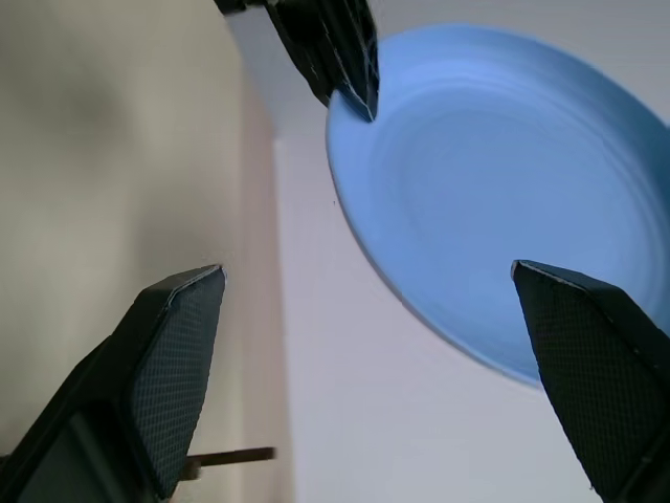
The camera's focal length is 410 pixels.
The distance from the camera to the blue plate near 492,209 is eighteen centimetres.
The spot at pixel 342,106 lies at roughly twenty centimetres from the camera.
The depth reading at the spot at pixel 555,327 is eight centimetres.
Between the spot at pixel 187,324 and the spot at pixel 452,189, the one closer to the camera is the spot at pixel 187,324.
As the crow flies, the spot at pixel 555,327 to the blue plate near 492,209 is eleven centimetres.
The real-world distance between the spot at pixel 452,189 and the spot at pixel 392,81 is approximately eight centimetres.
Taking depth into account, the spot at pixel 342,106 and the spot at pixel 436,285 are ten centimetres apart.
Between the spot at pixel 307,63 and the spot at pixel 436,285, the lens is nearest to the spot at pixel 436,285.
